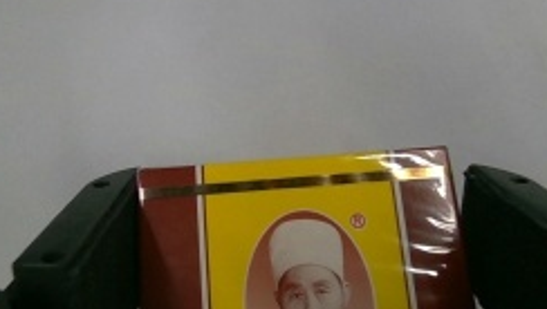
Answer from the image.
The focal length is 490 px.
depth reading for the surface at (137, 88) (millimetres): 120
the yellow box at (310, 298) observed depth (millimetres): 85
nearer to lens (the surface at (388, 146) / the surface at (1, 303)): surface at (1, 303)
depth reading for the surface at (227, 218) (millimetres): 88
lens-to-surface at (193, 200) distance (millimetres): 88
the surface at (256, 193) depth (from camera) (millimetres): 89
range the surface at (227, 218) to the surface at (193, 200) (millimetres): 7
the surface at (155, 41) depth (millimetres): 123
